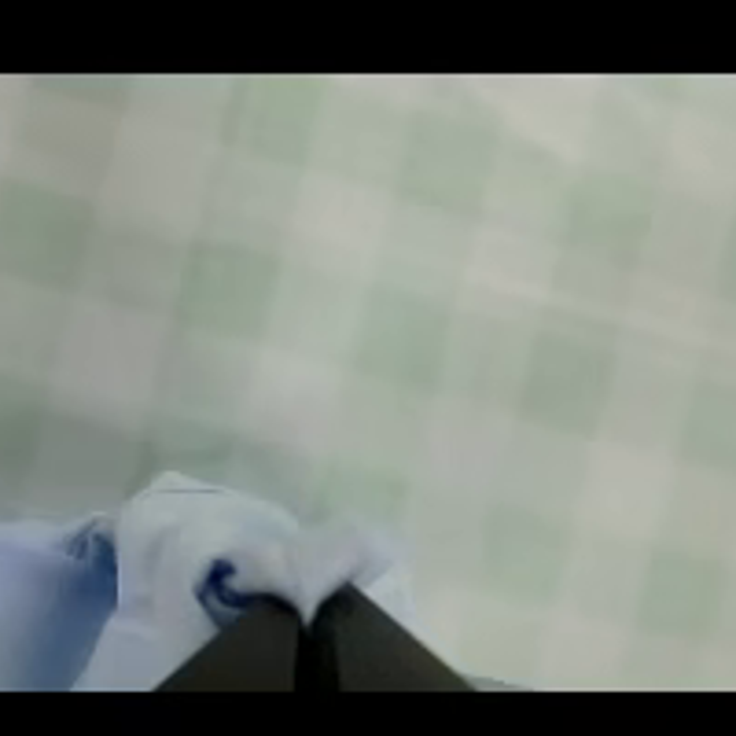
Tell me the distance from the viewpoint to point [542, 568].
=> 15 inches
From this vantage point, how far off is point [362, 292]?
=> 15 inches
Quick one: depth of point [586, 634]?
=> 16 inches
Is point [461, 609] less than 10 inches out from the lens? Reply YES or NO.
=> NO
What's the range from the camera to point [539, 160]?
=> 16 inches
depth of point [583, 450]
=> 16 inches
Let me know the depth of point [351, 428].
=> 15 inches
